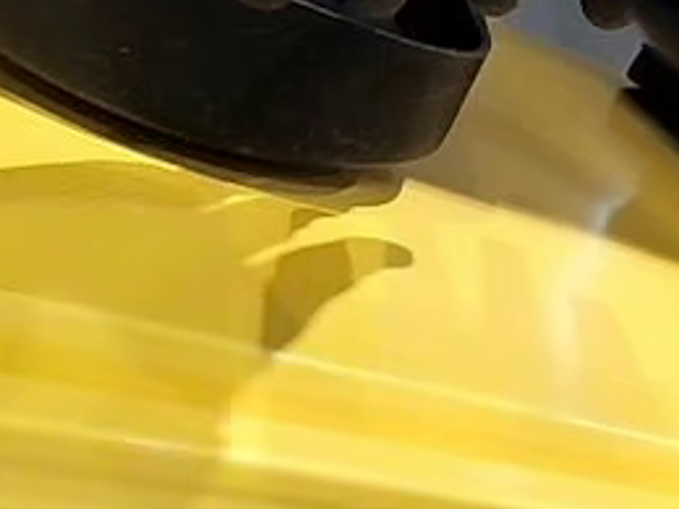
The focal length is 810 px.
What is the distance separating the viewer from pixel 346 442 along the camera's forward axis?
0.122 metres

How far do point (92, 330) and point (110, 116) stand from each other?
81 mm

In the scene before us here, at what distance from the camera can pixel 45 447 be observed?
0.107 m

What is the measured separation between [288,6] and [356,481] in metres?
0.103

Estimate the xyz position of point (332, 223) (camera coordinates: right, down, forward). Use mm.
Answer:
(-1, -7, 187)

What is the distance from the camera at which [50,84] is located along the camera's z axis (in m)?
0.193

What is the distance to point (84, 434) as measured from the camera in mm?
107

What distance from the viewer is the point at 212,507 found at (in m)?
0.114

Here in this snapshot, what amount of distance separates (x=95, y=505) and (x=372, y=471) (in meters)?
0.037

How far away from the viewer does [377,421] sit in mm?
128

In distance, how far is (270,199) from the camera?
185 millimetres

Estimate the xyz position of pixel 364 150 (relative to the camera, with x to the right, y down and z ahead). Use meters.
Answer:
(0.006, -0.025, 0.193)

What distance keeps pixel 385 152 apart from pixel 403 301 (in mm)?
48

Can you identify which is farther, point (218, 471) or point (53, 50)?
point (53, 50)

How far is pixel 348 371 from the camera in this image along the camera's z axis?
0.133 meters

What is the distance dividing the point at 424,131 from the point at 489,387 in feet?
0.257

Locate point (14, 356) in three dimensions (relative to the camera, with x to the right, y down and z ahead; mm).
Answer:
(-43, 13, 114)

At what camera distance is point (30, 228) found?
0.139 meters

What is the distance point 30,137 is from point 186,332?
2.58 inches
